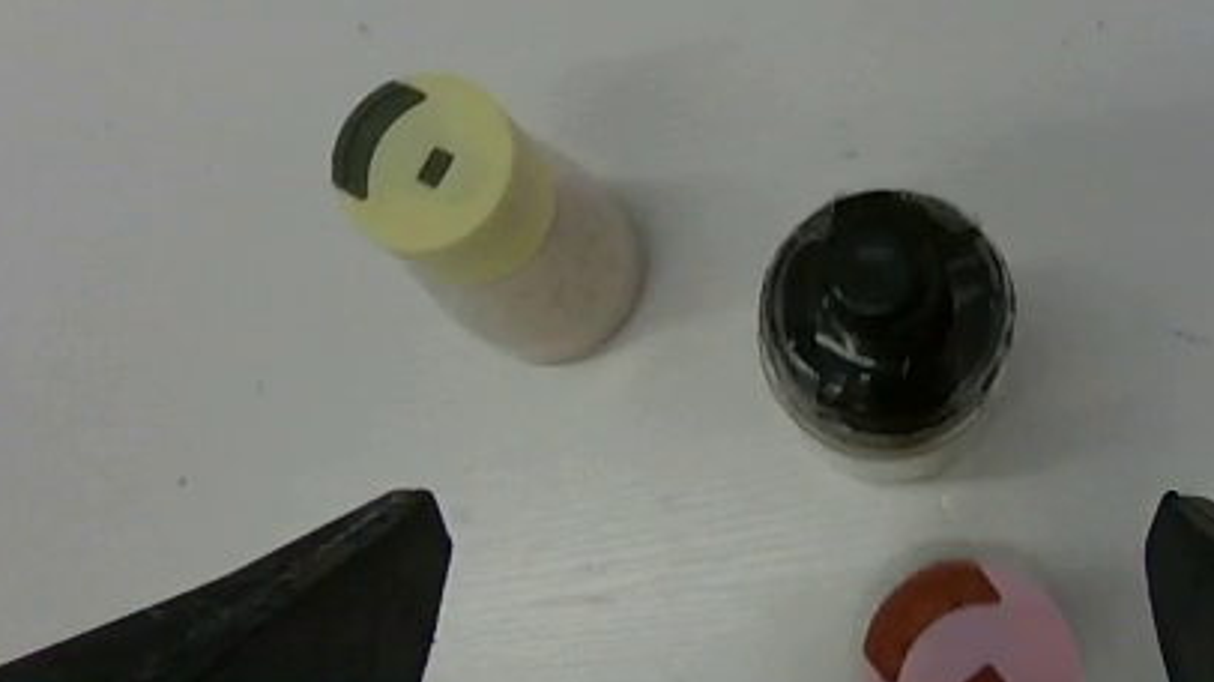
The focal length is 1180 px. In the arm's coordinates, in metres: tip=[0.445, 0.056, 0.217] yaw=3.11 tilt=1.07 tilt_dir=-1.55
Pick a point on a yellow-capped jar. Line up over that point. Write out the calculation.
Yellow-capped jar: pixel (482, 204)
Going straight down, the gripper lands at: (870, 570)
Gap right in the image ~ -0.086 m
Gap up in the image ~ 0.082 m
Image right, in the arm's axes = (cos(yaw), sin(yaw)) = (cos(3.11), sin(3.11)) = (-1.000, 0.032)
Image up, in the arm's axes = (-sin(yaw), cos(yaw)) = (-0.032, -1.000)
Move = gap right * image right + gap up * image up = -0.086 * (-1.000, 0.032) + 0.082 * (-0.032, -1.000) = (0.083, -0.085) m
Target = tip + move = (0.445, 0.056) + (0.083, -0.085) = (0.528, -0.029) m
Length of the move = sqrt(0.083**2 + (-0.085)**2) = 0.119 m
Already lined up (within 0.02 m)? 0.119 >= 0.02, so no
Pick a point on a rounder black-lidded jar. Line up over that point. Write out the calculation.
Rounder black-lidded jar: pixel (883, 321)
Going straight down, the gripper lands at: (870, 570)
Gap right in the image ~ 0.010 m
Gap up in the image ~ 0.045 m
Image right, in the arm's axes = (cos(yaw), sin(yaw)) = (cos(3.11), sin(3.11)) = (-1.000, 0.032)
Image up, in the arm's axes = (-sin(yaw), cos(yaw)) = (-0.032, -1.000)
Move = gap right * image right + gap up * image up = 0.010 * (-1.000, 0.032) + 0.045 * (-0.032, -1.000) = (-0.011, -0.045) m
Target = tip + move = (0.445, 0.056) + (-0.011, -0.045) = (0.434, 0.011) m
Length of the move = sqrt((-0.011)**2 + (-0.045)**2) = 0.046 m
Already lined up (within 0.02 m)? 0.046 >= 0.02, so no
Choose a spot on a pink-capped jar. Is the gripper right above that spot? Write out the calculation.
Pink-capped jar: pixel (970, 671)
Going straight down, the gripper lands at: (870, 570)
Gap right in the image ~ 0.025 m
Gap up in the image ~ -0.024 m
Image right, in the arm's axes = (cos(yaw), sin(yaw)) = (cos(3.11), sin(3.11)) = (-1.000, 0.032)
Image up, in the arm's axes = (-sin(yaw), cos(yaw)) = (-0.032, -1.000)
Move = gap right * image right + gap up * image up = 0.025 * (-1.000, 0.032) + (-0.024) * (-0.032, -1.000) = (-0.024, 0.025) m
Target = tip + move = (0.445, 0.056) + (-0.024, 0.025) = (0.421, 0.081) m
Length of the move = sqrt((-0.024)**2 + 0.025**2) = 0.035 m
Lined up (within 0.02 m)? 0.035 >= 0.02, so no
